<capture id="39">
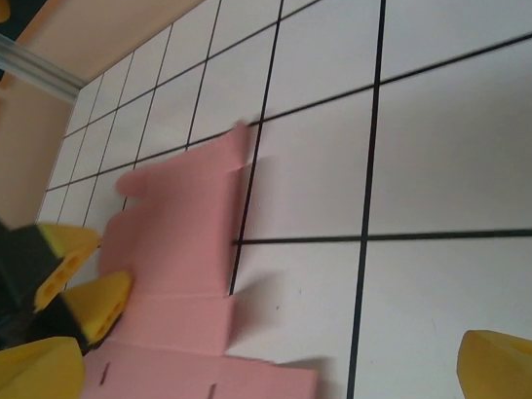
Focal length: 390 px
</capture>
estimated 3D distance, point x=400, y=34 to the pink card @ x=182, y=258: 23 cm
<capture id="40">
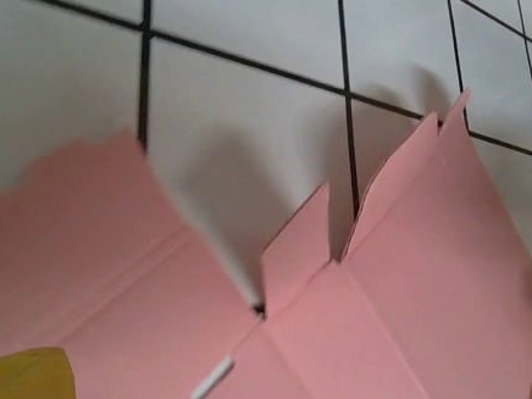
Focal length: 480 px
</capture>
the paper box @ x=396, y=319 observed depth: 22 cm
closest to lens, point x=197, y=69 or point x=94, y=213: point x=94, y=213
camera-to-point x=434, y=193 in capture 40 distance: 25 cm
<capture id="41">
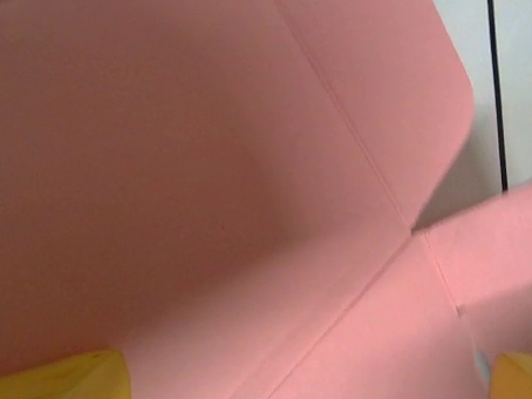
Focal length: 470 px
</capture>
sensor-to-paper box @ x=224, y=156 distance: 11 cm
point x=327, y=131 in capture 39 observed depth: 26 cm
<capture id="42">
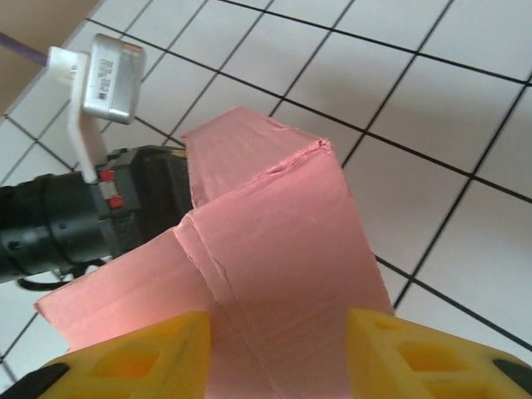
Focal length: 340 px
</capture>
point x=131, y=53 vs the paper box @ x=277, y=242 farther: point x=131, y=53
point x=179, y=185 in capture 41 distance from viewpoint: 11 cm
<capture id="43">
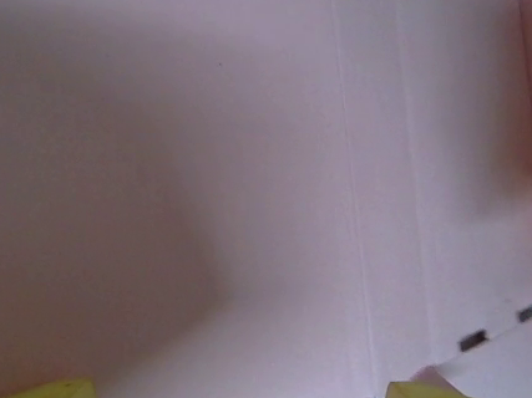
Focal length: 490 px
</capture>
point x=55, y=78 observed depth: 12 cm
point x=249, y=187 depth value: 15 cm
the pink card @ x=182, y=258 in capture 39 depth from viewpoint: 31 cm
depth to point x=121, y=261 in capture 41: 10 cm
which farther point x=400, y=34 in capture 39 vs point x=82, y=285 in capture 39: point x=82, y=285 in capture 39
